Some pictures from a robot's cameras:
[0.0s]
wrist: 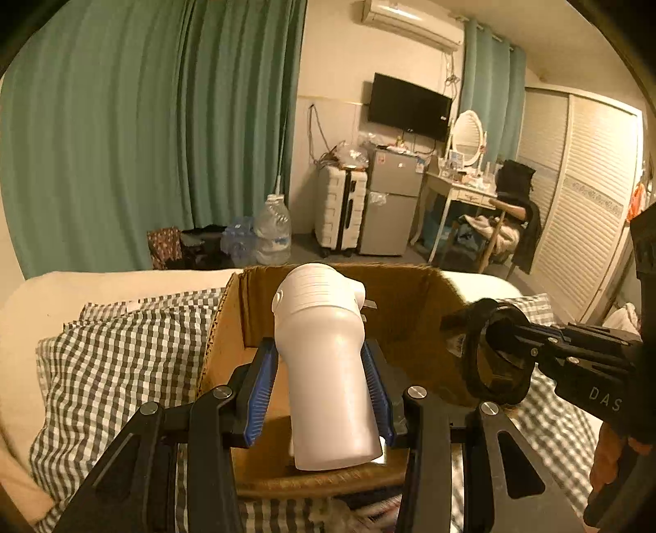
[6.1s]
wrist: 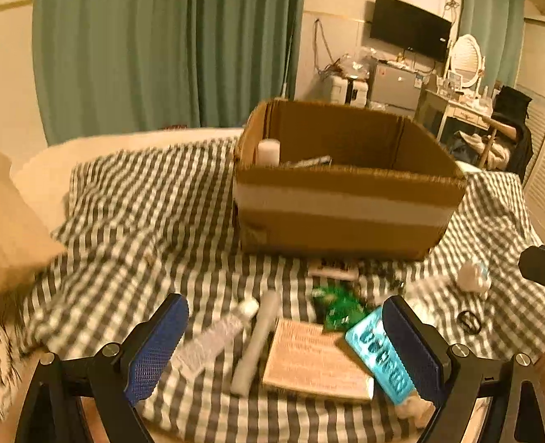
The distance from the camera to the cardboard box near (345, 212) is 264mm.
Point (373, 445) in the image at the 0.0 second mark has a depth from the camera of 72mm.
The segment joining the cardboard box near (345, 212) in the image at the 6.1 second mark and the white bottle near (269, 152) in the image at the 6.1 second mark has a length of 159mm.
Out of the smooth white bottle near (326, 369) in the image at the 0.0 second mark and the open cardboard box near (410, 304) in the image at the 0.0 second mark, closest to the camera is the smooth white bottle.
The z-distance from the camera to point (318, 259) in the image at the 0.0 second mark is 1821mm.
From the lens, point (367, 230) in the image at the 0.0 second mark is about 1764mm away.
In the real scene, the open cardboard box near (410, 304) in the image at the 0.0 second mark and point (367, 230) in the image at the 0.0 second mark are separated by 1489mm, point to point.
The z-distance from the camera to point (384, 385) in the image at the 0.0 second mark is 83mm.
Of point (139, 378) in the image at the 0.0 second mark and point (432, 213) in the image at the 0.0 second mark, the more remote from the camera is point (432, 213) in the image at the 0.0 second mark.
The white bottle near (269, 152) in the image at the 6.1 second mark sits 365mm from the camera.
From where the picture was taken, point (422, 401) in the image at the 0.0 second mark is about 72mm away.
